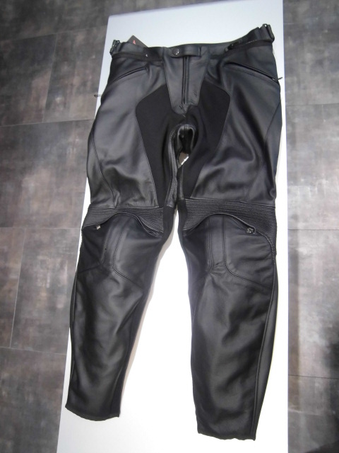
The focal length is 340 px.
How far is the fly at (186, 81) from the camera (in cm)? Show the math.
Endpoints: (186, 56), (185, 105)
Real size: about 14.2 cm
Apparent size = sqrt((186 - 185)^2 + (105 - 56)^2) = 49 px
Depth = focal length * real size / apparent size = 340 * 14.2 / 49 = 98.5 cm
